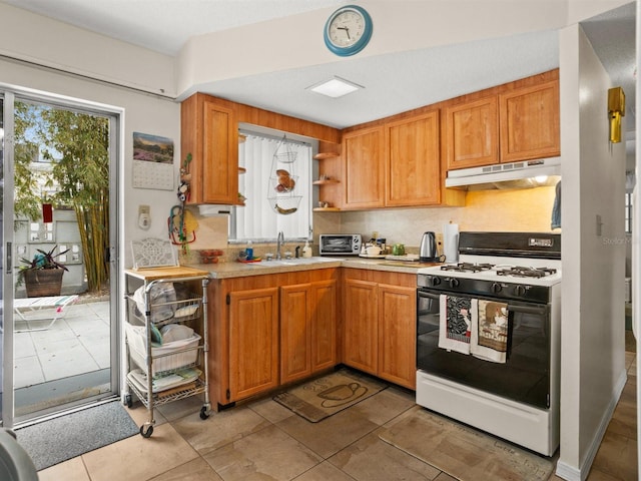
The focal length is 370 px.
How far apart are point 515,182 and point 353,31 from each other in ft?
5.00

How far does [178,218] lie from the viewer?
2.96m

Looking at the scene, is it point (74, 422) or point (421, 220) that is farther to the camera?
point (421, 220)

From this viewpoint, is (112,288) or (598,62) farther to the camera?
(112,288)

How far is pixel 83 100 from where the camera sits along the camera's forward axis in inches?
99.7

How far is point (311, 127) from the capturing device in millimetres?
3535

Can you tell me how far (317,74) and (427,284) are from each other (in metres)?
1.59

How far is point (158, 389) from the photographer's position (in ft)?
7.66

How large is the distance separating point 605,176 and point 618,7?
994 millimetres

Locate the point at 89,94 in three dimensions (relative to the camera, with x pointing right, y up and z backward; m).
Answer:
(-1.59, 1.00, -2.55)

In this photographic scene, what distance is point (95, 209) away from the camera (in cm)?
272

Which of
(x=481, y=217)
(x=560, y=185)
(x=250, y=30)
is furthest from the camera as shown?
(x=481, y=217)

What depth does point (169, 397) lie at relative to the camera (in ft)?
7.87

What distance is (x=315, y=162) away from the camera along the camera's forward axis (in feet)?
13.1

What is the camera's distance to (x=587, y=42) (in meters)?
1.97

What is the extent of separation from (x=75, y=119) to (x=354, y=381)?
9.40 feet

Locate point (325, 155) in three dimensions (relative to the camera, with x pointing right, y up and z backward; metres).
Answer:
(0.05, 0.86, -3.77)

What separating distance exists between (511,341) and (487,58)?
1.67m

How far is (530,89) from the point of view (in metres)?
2.44

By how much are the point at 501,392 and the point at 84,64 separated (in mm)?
3377

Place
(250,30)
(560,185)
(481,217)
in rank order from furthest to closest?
(481,217), (250,30), (560,185)

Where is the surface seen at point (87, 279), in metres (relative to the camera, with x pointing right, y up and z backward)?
(-1.69, -0.28, -2.69)
